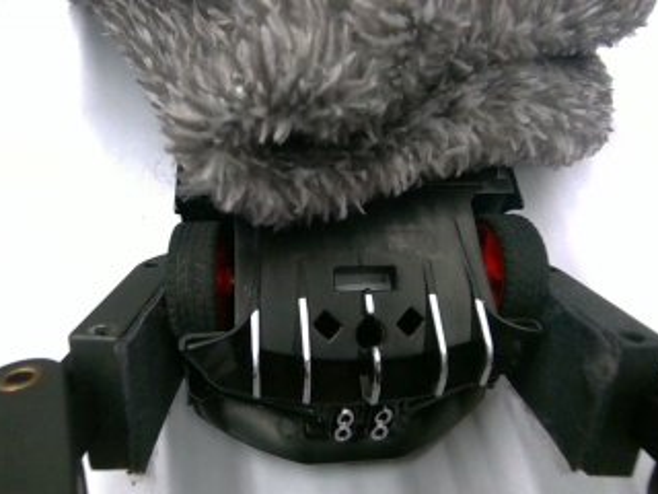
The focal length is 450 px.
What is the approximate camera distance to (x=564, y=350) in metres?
0.07

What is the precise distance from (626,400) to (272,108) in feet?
0.20

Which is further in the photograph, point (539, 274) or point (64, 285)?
point (64, 285)

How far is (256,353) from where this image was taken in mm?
69

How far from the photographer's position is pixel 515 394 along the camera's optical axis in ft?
0.33

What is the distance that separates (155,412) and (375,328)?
0.120 feet

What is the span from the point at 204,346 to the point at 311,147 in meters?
0.04

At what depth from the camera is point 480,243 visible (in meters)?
0.08

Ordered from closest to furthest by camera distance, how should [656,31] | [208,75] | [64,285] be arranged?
[208,75] < [64,285] < [656,31]

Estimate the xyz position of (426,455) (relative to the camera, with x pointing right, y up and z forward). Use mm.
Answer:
(21, -44, 96)

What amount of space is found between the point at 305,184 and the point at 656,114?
5.05 inches

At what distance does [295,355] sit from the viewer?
0.07 meters

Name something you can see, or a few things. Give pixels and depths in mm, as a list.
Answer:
- toy car (360, 340): 72 mm

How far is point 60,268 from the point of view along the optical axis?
110mm

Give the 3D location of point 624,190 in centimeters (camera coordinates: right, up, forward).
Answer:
(8.1, 1.6, 12.8)

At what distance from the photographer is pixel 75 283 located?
4.29 inches

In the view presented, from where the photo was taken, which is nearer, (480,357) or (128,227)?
(480,357)

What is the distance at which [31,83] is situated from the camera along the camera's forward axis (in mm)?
137
